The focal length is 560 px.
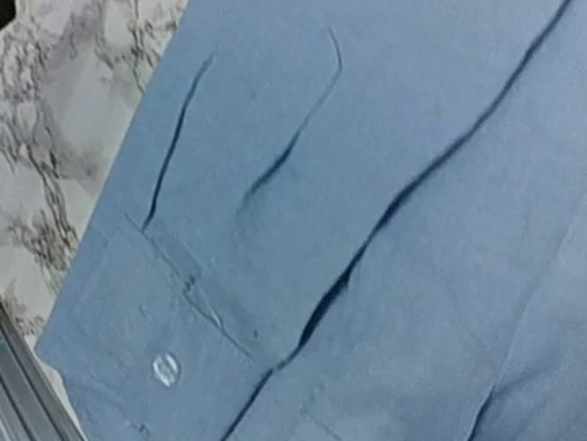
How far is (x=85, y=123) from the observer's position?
0.30 meters

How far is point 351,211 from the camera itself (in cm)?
18.6

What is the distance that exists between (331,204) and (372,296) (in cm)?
3.5

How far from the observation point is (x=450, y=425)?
152mm

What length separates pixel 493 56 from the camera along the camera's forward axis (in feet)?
0.52

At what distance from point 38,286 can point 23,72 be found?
0.573 feet

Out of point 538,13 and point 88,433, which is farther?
point 88,433

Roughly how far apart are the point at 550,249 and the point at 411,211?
0.149ft

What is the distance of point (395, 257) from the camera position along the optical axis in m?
0.17

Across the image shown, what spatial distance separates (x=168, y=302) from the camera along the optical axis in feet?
0.77

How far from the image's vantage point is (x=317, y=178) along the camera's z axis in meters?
0.20

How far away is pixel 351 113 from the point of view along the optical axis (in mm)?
192

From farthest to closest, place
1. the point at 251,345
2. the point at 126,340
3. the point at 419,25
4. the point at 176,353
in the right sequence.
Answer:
1. the point at 126,340
2. the point at 176,353
3. the point at 251,345
4. the point at 419,25

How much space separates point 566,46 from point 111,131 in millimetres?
225

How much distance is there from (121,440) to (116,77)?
0.19m

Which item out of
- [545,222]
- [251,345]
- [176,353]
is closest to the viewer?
[545,222]

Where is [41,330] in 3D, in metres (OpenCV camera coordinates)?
(-0.147, 0.065, 0.303)

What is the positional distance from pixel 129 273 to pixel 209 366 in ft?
0.23

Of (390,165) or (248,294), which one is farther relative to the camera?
(248,294)

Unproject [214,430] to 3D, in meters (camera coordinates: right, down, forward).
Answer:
(-0.030, 0.081, 0.206)

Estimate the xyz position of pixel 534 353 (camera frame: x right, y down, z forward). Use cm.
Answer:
(6.6, 3.6, 14.1)

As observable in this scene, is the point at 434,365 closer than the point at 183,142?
Yes

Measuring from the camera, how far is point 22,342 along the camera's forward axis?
0.32 meters
